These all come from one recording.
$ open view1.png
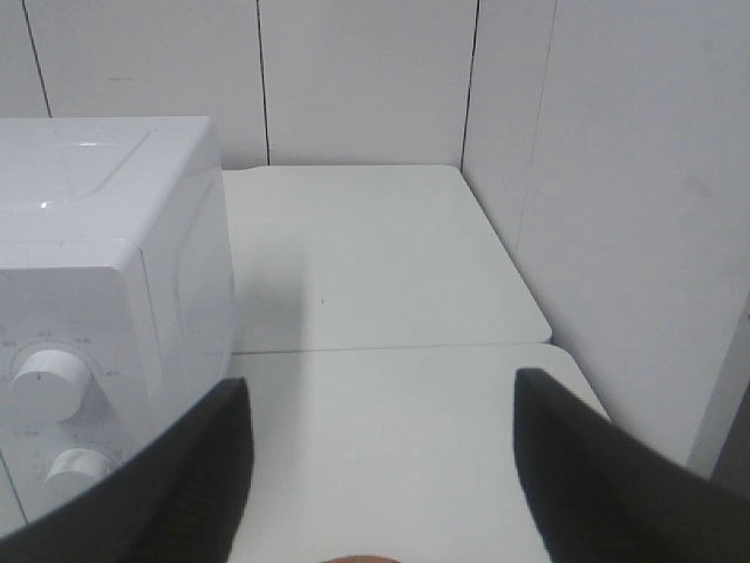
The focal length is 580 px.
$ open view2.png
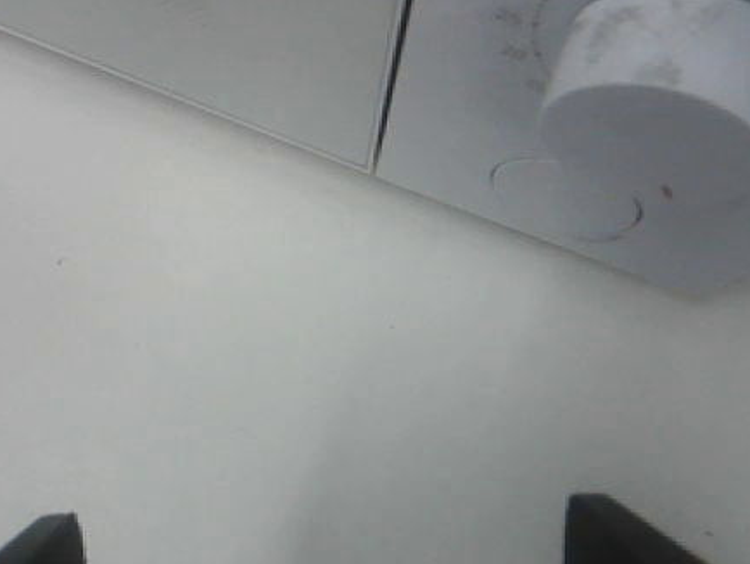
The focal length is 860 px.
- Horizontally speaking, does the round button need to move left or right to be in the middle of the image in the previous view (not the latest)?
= right
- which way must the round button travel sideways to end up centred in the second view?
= left
